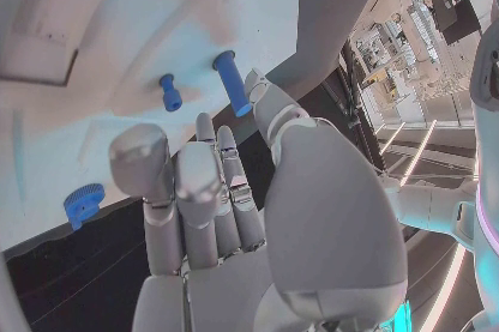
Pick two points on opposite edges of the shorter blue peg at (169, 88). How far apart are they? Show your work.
Actual size ≈ 2.3 cm
Opposite edges: (167, 74), (174, 110)
Size in the image = √((174 − 167)² + (110 − 74)²) = 37 px
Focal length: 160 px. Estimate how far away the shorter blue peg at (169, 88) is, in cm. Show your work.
Distance = focal length × actual size / size in the image = 160 × 2.3 / 37 = 9.9 cm
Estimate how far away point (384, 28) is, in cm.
239.2
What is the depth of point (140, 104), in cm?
10.3
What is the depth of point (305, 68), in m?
0.327
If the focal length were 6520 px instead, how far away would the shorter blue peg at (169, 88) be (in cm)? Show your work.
Distance = focal length × actual size / size in the image = 6520 × 2.3 / 37 = 405.3 cm
